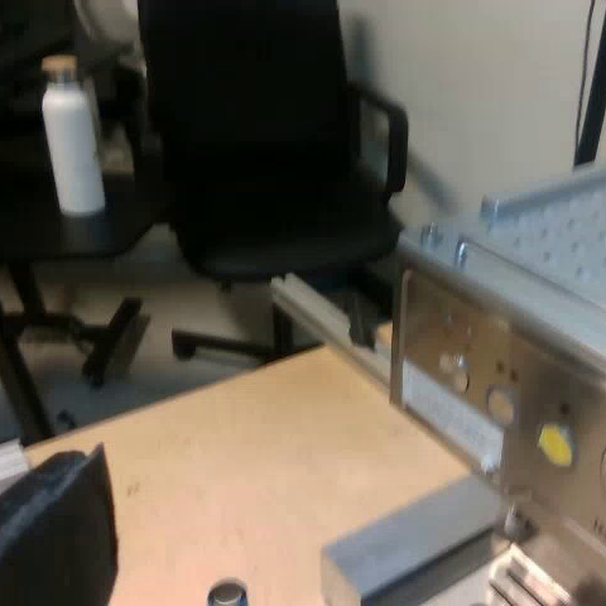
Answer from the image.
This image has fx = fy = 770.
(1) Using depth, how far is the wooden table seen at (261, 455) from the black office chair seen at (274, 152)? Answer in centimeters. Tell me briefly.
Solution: Around 119.7 centimeters, point to point.
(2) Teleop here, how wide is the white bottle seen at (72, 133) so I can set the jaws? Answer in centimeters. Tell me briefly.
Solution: Probably around 7.8 centimeters.
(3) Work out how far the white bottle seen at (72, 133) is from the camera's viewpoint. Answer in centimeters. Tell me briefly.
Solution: 124.7 centimeters, roughly.
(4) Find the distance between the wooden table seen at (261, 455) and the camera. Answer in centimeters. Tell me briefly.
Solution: Depth: 70.4 centimeters.
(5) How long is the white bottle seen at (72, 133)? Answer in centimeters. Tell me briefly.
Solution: Estimated 25.8 centimeters.
